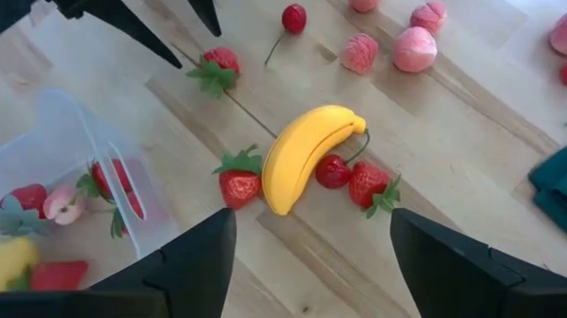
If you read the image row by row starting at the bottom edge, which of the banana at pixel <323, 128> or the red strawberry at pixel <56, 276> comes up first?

the red strawberry

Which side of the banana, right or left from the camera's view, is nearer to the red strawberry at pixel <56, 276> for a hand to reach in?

left

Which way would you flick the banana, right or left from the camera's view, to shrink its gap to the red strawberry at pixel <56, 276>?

left

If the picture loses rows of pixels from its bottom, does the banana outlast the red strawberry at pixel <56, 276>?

yes

